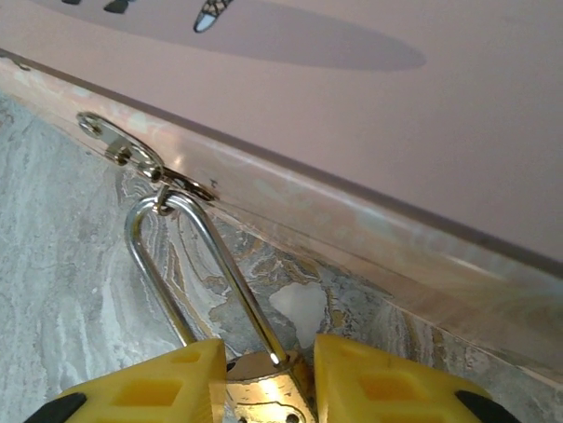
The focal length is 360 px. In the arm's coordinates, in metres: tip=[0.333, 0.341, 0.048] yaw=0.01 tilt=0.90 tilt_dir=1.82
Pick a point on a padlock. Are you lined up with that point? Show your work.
Padlock: at (265, 410)
Spot straight below the gripper: (274, 355)
Gap right in the picture ≈ -0.004 m
Gap up in the picture ≈ -0.013 m
Picture right, in the arm's axes = (cos(yaw), sin(yaw)) = (cos(0.01), sin(0.01)) = (1.000, 0.010)
Picture up, in the arm's axes = (-sin(yaw), cos(yaw)) = (-0.010, 1.000)
Move = gap right × picture right + gap up × picture up = -0.004 × (1.000, 0.010) + (-0.013) × (-0.010, 1.000) = (-0.004, -0.013) m
Goal = tip + move = (0.333, 0.341) + (-0.004, -0.013) = (0.329, 0.328) m
Length of the move = √((-0.004)² + (-0.013)²) = 0.014 m
Lined up (within 0.02 m)? 0.014 < 0.02, so yes
